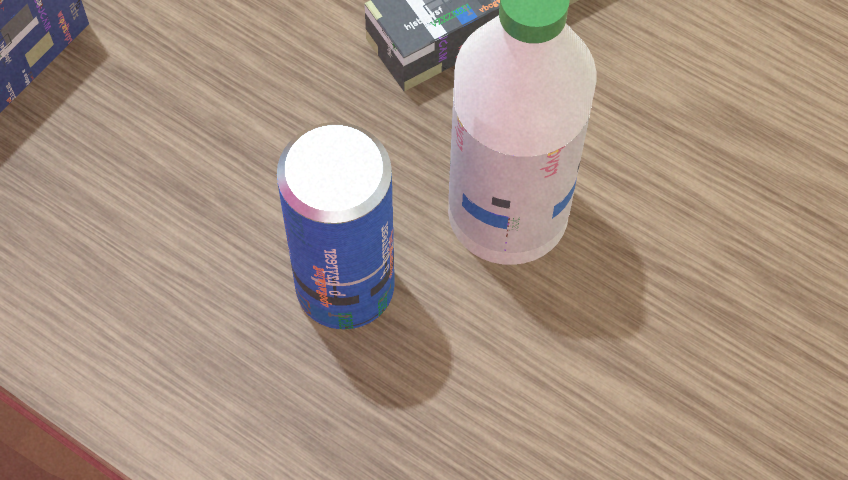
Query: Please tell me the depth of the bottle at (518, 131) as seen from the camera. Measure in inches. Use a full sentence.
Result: From the lens, the bottle at (518, 131) is about 27.6 in away.
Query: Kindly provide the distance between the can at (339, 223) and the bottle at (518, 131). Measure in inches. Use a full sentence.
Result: As the crow flies, the can at (339, 223) to the bottle at (518, 131) is 3.6 in.
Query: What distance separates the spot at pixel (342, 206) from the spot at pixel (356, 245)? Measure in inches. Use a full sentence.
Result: The distance of the spot at pixel (342, 206) from the spot at pixel (356, 245) is about 1.3 in.
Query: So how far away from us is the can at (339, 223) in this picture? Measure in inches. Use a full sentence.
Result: The can at (339, 223) has a depth from the camera of 27.3 in.
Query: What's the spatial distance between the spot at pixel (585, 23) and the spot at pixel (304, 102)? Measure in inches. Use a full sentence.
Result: The vector from the spot at pixel (585, 23) to the spot at pixel (304, 102) has a length of 6.8 in.
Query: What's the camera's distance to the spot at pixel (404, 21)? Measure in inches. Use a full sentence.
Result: From the lens, the spot at pixel (404, 21) is about 33.5 in away.
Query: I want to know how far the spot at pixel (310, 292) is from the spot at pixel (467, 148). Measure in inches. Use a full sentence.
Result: Measured in 3D, the distance from the spot at pixel (310, 292) to the spot at pixel (467, 148) is 4.4 in.
